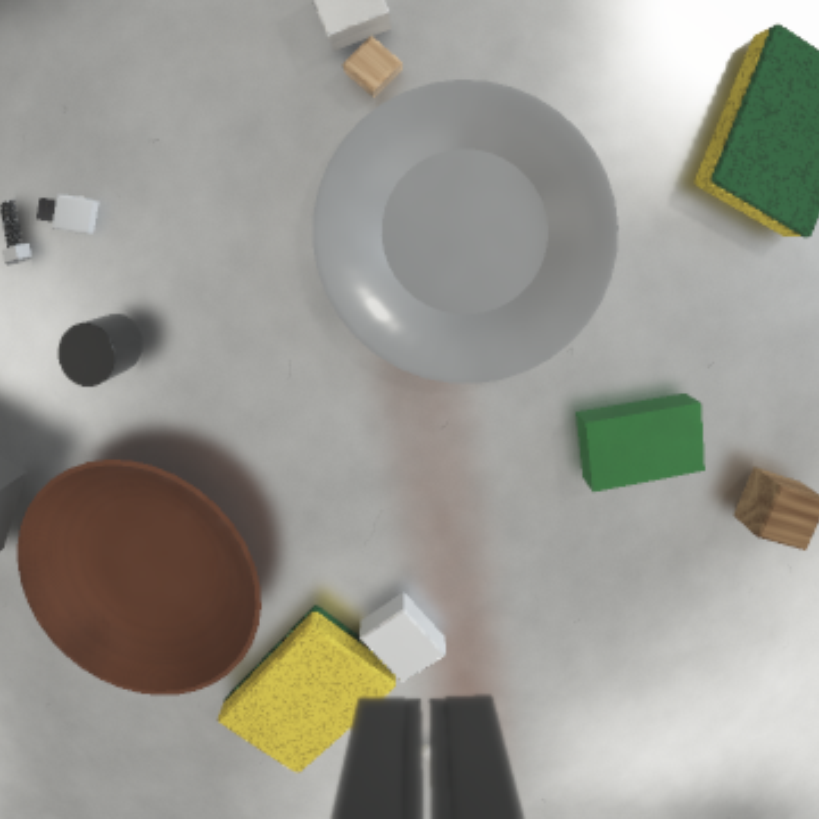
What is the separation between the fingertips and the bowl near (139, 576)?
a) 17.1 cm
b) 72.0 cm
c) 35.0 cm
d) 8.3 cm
c
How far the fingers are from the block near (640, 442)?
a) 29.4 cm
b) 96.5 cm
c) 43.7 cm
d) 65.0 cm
a
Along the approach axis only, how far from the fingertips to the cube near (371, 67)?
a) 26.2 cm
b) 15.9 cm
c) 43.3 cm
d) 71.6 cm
a
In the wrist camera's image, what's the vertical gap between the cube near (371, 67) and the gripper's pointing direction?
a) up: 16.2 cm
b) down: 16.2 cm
a
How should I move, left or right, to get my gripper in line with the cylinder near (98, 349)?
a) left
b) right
a
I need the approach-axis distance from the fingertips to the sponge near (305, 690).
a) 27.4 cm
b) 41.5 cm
a
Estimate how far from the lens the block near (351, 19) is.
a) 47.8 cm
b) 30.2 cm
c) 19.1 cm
b
